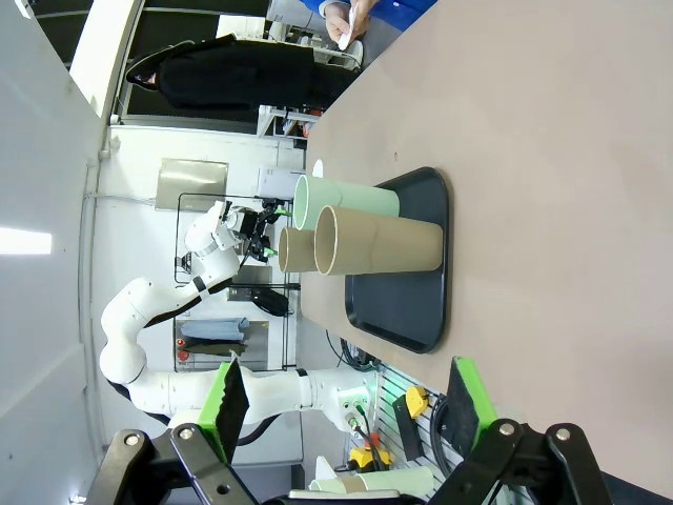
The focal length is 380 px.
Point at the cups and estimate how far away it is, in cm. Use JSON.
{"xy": [369, 226], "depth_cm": 44.1}
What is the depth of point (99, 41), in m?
3.187
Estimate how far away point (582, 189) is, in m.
0.291
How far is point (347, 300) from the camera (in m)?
0.781
